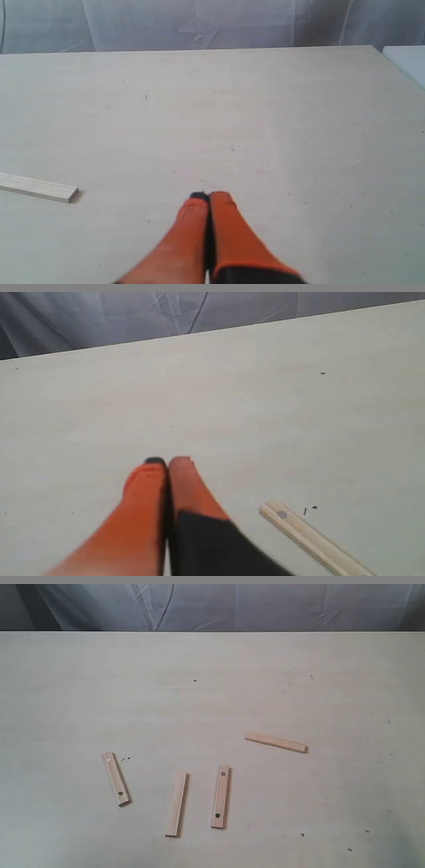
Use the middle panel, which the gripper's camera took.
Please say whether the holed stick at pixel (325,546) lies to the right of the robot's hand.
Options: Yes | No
Yes
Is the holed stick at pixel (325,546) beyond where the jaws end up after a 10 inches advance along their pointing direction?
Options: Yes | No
No
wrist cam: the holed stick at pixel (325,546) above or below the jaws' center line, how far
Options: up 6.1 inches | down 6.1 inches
down 6.1 inches
